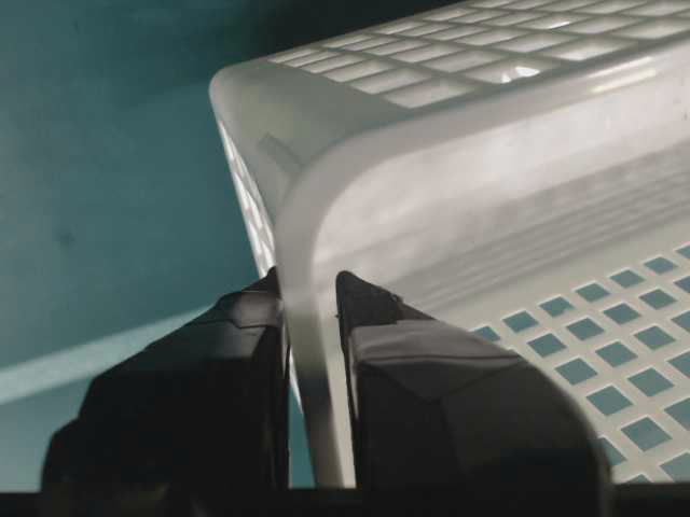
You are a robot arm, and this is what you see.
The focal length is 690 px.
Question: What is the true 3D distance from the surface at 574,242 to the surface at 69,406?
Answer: 19.5cm

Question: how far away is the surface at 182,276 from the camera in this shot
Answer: 23.0cm

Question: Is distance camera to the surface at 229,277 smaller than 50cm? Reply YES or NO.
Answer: YES

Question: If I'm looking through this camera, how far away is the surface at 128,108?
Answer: 20.0cm

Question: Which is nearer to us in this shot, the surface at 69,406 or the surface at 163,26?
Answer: the surface at 163,26

